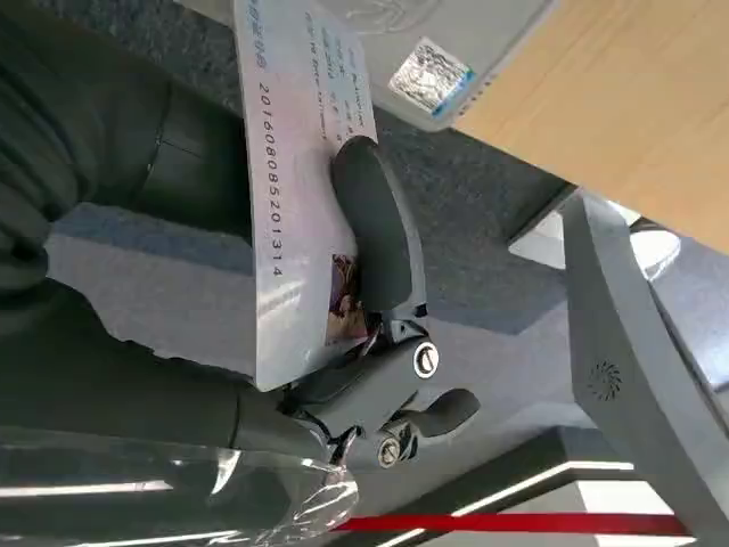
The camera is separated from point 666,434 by 38.0 inches.
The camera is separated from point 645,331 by 45.4 inches.
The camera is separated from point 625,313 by 45.3 inches.
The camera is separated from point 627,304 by 46.7 inches.
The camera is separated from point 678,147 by 10.3 inches.
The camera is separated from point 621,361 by 43.0 inches.
